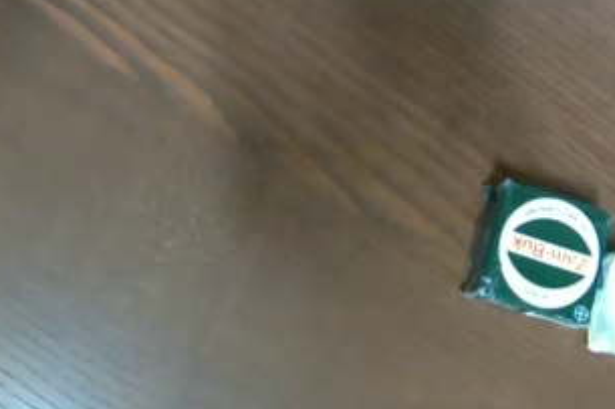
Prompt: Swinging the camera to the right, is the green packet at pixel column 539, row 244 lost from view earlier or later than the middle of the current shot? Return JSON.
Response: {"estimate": "later"}

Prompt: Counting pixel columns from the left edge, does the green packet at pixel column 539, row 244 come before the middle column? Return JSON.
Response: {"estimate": "no"}

